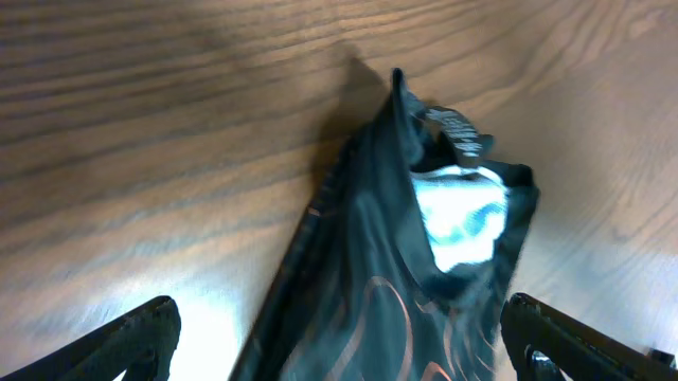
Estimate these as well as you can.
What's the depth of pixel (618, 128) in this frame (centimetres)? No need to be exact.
about 40 cm
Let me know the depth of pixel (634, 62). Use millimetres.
about 424 mm
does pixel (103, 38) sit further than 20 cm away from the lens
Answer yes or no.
no
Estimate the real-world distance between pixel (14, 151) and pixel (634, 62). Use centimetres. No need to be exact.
about 59 cm
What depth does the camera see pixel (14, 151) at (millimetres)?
about 124 mm
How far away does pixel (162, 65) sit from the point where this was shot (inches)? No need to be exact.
about 6 in
